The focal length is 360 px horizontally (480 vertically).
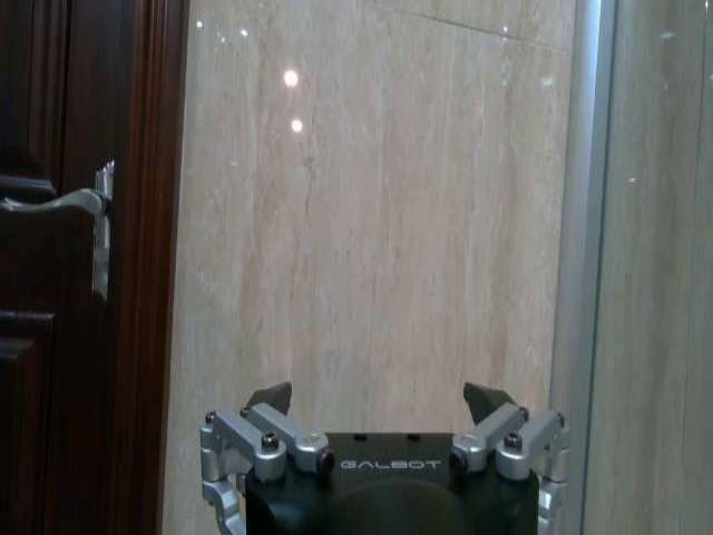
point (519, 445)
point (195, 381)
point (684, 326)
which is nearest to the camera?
point (519, 445)

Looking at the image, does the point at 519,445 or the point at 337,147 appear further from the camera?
the point at 337,147

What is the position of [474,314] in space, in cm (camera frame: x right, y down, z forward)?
(15.4, 4.3, 48.3)

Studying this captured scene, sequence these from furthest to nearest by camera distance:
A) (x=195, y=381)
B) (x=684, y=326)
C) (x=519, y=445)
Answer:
1. (x=684, y=326)
2. (x=195, y=381)
3. (x=519, y=445)

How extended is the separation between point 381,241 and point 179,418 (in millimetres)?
295

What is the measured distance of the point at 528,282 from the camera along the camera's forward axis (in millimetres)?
493

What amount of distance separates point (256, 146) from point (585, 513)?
559 mm

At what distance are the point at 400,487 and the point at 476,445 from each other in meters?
0.032

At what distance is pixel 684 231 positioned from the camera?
53.6 centimetres

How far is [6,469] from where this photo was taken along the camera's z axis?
489 millimetres

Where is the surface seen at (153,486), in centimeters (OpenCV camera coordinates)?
(-23.6, 18.3, 40.6)

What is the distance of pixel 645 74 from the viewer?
1.613 feet

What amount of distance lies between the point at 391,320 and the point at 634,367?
0.369 metres

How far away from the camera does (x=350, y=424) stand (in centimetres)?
46.0

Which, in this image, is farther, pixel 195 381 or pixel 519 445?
pixel 195 381

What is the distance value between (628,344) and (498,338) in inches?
8.06

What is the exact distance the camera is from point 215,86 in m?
0.430

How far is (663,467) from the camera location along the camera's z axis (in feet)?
1.743

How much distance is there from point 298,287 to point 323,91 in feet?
0.608

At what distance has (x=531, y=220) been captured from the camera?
0.493m

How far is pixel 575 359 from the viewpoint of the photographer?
467mm

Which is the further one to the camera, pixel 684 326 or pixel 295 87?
pixel 684 326

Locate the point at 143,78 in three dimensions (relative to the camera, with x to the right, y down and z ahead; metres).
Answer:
(-0.245, -0.164, 0.403)
